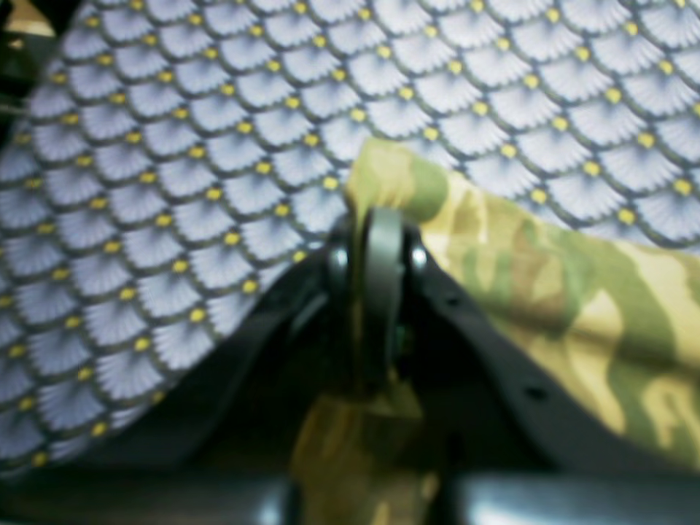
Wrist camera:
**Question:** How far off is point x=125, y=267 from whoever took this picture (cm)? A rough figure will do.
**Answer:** 20 cm

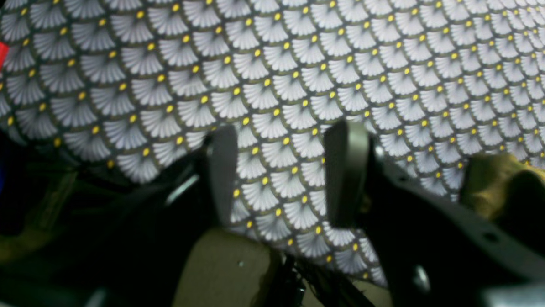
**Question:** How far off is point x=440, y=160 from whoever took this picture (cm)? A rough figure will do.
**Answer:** 24 cm

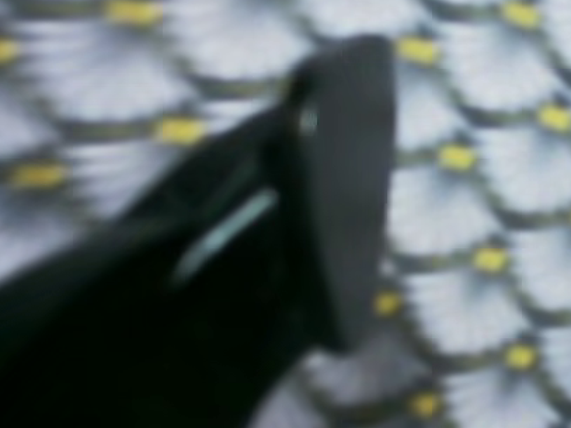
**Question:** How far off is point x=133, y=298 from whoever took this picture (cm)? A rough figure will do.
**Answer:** 8 cm

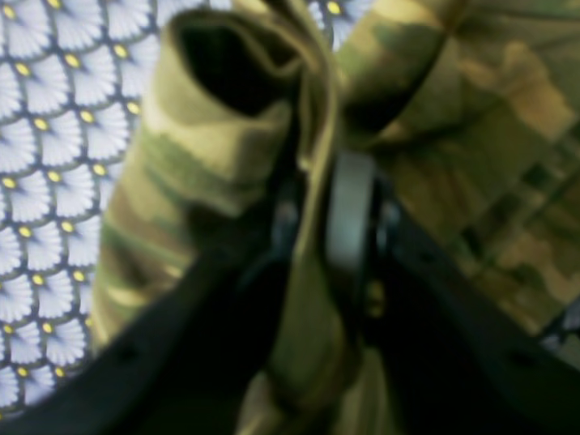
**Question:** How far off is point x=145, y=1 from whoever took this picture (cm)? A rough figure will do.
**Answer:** 21 cm

